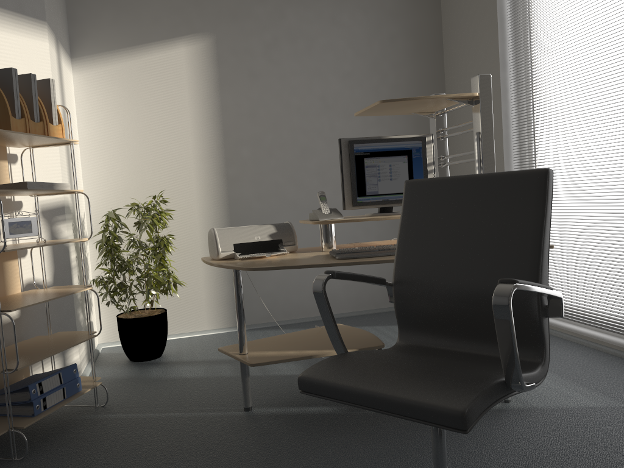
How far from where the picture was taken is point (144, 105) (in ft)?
13.4

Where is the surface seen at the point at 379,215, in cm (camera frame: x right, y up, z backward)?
(36, 10, -285)

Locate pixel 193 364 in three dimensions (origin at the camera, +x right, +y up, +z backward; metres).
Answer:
(-0.76, -0.84, -3.46)

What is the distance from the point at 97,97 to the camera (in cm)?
399

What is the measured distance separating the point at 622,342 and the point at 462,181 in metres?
2.09

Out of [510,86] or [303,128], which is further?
[303,128]

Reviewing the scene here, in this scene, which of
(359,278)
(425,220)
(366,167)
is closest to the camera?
(359,278)

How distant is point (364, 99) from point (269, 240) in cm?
213

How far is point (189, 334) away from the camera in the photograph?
4.21 metres

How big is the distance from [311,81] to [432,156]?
71.5 inches

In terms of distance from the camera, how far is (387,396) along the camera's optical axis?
4.17ft

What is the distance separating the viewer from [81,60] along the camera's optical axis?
3.95m

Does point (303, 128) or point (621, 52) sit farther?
point (303, 128)

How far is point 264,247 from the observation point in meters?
2.81

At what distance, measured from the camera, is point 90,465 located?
7.12 ft

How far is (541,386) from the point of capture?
269 centimetres

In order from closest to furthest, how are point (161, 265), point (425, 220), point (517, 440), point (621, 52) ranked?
point (425, 220)
point (517, 440)
point (621, 52)
point (161, 265)

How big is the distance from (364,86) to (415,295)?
122 inches

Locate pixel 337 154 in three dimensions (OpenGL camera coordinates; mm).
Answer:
(209, 658, -4474)

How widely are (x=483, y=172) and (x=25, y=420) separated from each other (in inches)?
95.0

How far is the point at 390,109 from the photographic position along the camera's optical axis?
2948 millimetres

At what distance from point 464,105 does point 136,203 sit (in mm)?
2300

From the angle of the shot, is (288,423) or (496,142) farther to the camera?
(496,142)
